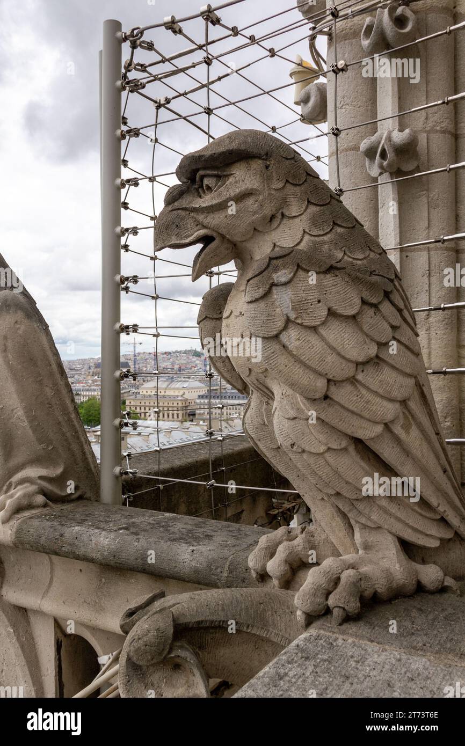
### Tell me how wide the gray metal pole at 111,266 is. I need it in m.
approx. 0.057 m

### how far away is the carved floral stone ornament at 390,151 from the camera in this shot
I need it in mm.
approx. 2516 mm

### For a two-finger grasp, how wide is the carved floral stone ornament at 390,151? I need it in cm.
approx. 17.9 cm

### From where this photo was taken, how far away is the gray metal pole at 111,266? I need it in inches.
approx. 112.8 in

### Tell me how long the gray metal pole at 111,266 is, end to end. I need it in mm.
approx. 1815 mm

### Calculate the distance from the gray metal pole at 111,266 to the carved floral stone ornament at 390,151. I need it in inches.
approx. 43.3 in

